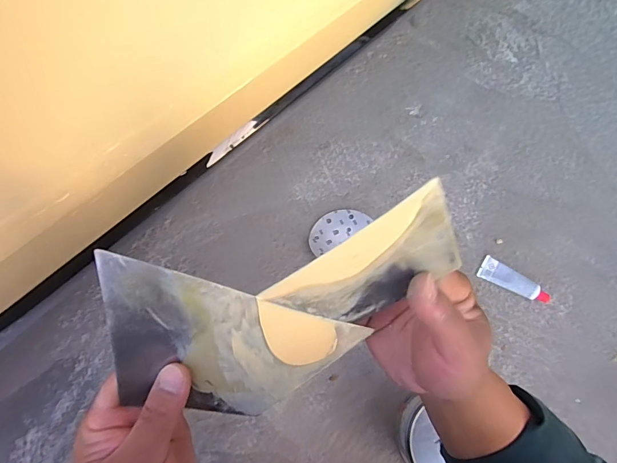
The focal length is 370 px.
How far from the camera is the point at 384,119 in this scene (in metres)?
0.83

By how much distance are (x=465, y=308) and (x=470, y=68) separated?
0.79 meters

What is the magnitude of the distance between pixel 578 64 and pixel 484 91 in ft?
0.76

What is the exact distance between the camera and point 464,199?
764mm

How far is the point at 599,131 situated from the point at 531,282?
402 millimetres

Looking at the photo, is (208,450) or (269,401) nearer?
(269,401)

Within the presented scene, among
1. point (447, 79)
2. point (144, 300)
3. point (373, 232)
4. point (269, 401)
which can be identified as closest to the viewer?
point (373, 232)

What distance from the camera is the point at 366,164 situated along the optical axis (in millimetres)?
796

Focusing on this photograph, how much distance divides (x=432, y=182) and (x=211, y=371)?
0.630 feet

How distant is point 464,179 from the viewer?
2.541 ft

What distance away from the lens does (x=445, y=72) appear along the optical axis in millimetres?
860

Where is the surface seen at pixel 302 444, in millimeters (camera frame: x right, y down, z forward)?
(-10, 361, 635)

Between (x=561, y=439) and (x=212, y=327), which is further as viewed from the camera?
(x=561, y=439)

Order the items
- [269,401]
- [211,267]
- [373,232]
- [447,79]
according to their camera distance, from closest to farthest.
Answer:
[373,232] < [269,401] < [211,267] < [447,79]

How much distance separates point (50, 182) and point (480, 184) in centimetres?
73.8

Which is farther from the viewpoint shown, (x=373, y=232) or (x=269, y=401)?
(x=269, y=401)

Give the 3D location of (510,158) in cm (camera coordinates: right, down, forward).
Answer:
(42.3, -15.3, 78.5)

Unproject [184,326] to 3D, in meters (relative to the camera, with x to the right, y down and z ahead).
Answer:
(-0.078, 0.060, 0.236)

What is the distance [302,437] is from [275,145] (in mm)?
570

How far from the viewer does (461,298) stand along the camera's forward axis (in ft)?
0.84

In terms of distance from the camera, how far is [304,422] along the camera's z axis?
648 mm

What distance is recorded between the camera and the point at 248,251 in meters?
0.75

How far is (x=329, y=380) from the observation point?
2.183 feet
